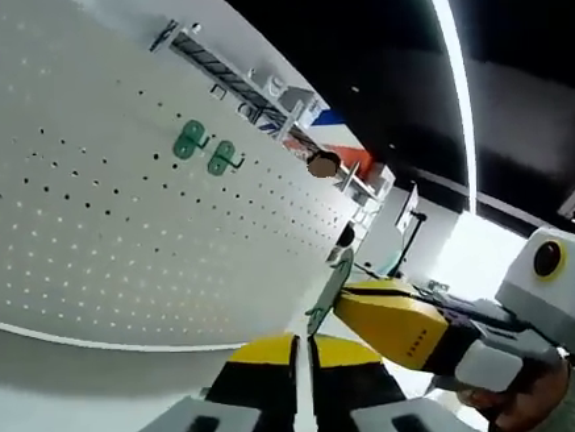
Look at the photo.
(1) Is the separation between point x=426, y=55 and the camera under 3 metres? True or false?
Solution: True.
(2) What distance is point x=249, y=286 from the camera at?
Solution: 0.5 metres.
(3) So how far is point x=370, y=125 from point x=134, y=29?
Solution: 3.5 metres.
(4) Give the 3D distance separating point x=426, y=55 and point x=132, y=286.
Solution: 2.8 metres.
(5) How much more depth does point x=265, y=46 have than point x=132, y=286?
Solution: 2.5 metres.
